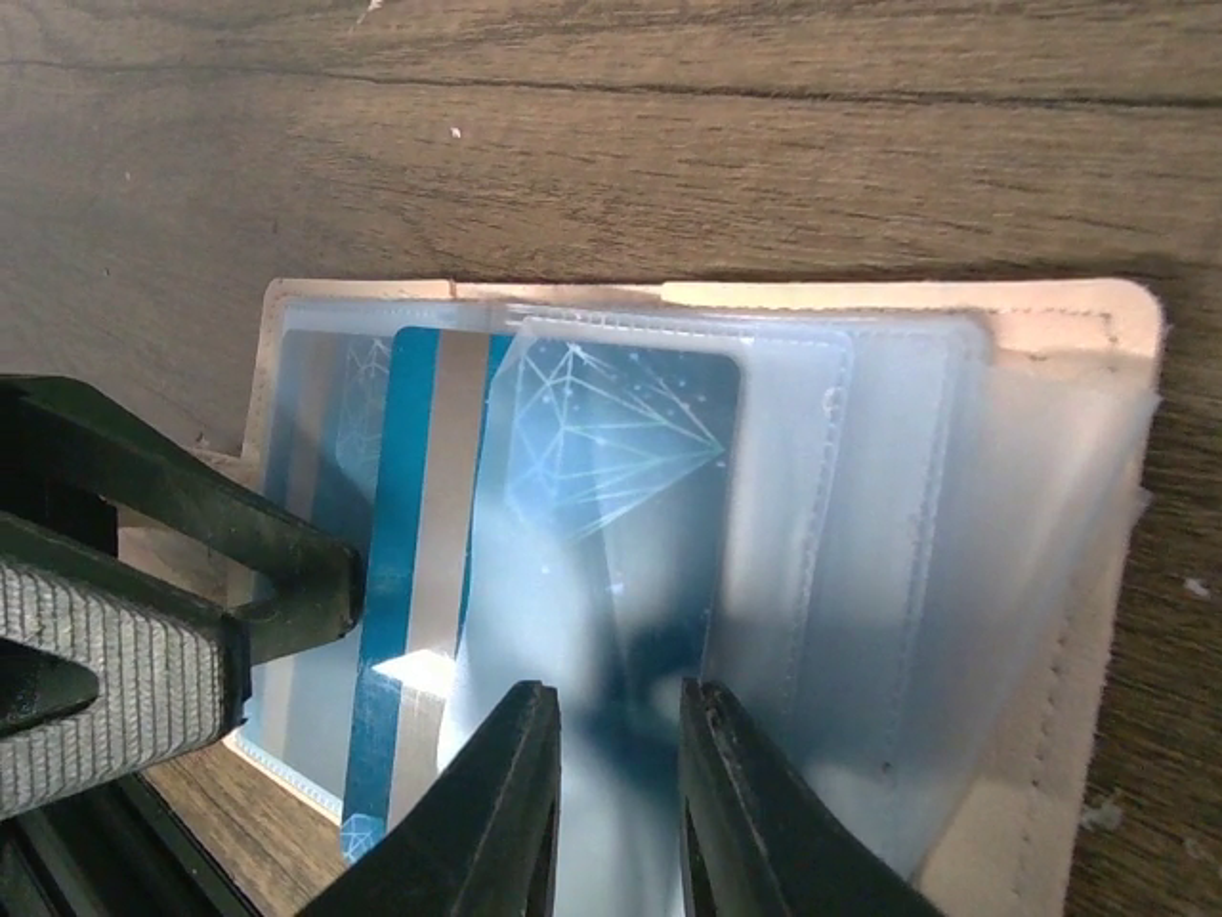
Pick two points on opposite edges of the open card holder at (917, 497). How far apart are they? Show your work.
Real span ≈ 10.6 cm
Edges: (367, 597), (1117, 597)
Span in the image = 1117 - 367 = 750 px
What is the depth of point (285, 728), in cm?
14.8
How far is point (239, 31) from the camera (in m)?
0.182
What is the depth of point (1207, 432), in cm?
7.4
